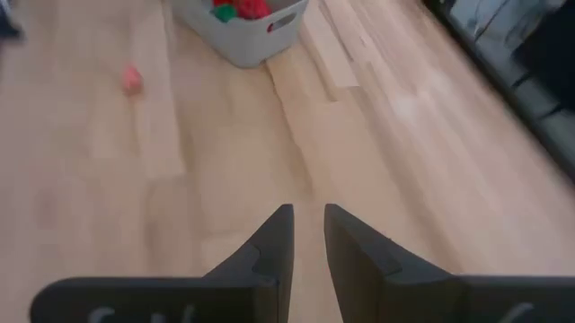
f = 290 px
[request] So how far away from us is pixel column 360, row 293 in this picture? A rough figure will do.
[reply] 70 mm
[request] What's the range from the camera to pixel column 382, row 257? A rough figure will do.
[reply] 66 mm
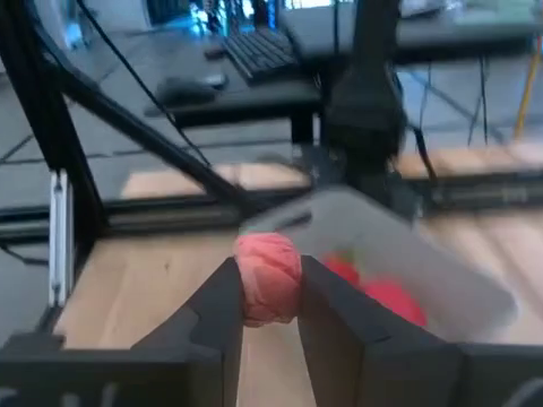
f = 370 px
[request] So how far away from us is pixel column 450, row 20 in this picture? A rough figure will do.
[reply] 756 mm
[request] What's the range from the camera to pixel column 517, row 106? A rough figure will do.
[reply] 2890 mm
